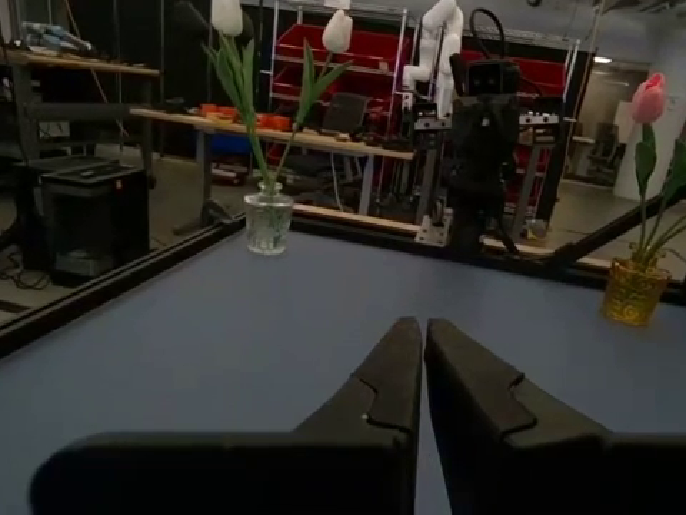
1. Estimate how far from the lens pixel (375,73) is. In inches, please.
148.0 inches
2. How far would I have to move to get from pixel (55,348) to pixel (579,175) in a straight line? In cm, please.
519.0 centimetres
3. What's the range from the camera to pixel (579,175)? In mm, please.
4706 millimetres
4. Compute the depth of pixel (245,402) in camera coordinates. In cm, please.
36.9 centimetres
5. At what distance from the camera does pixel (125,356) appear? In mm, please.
413 millimetres
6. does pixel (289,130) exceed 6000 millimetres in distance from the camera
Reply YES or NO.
NO
